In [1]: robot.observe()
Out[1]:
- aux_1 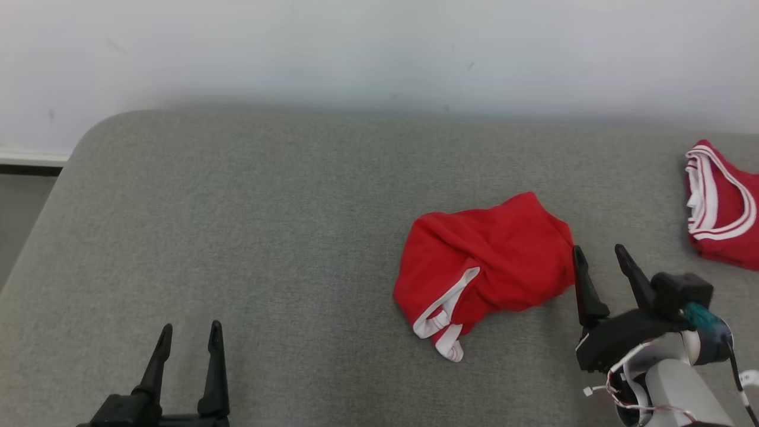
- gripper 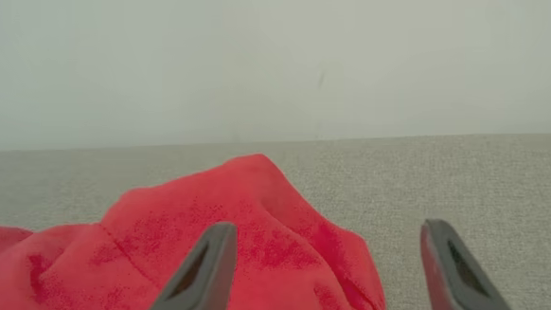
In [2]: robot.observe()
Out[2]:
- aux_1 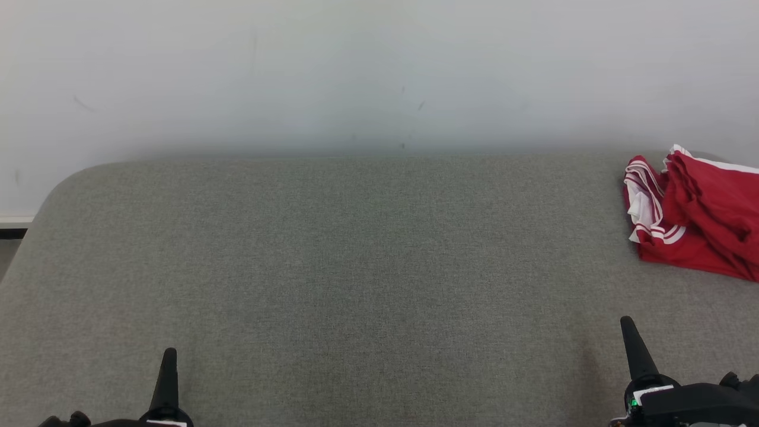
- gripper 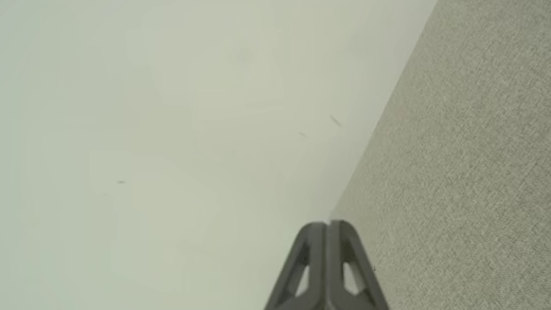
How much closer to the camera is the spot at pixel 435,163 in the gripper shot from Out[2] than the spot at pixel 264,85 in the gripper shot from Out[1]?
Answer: 22.7 cm.
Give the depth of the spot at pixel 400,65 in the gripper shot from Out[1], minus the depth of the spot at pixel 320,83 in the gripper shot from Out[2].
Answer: -7.6 cm.
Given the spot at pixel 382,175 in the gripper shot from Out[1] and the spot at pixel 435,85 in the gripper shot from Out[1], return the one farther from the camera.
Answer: The spot at pixel 435,85 in the gripper shot from Out[1].
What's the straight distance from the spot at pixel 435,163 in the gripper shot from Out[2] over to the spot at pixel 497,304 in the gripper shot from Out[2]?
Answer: 14.1 cm.
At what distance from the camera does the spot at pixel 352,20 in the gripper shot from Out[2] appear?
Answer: 55.5 cm.
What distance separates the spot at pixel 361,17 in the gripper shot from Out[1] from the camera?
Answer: 49.1 cm.
